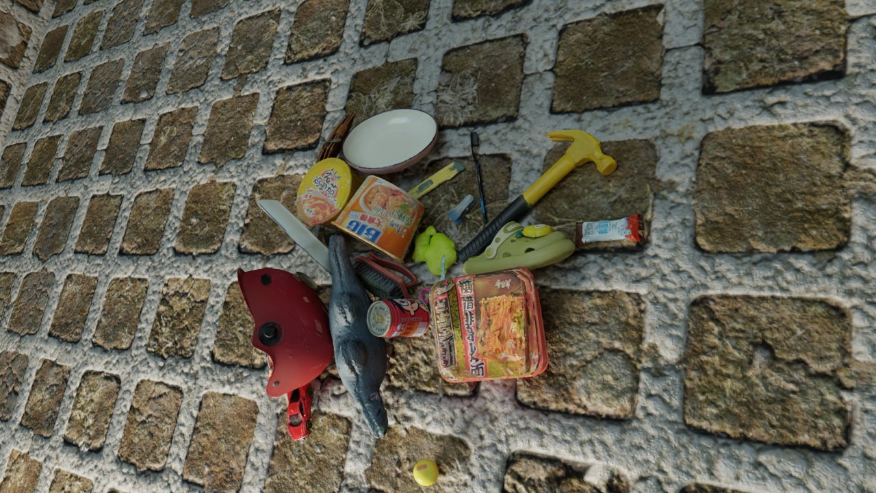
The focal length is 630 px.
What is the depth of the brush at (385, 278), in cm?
116.0
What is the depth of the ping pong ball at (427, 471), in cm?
99.7
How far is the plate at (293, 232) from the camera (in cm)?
122.9
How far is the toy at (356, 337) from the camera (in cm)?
109.3
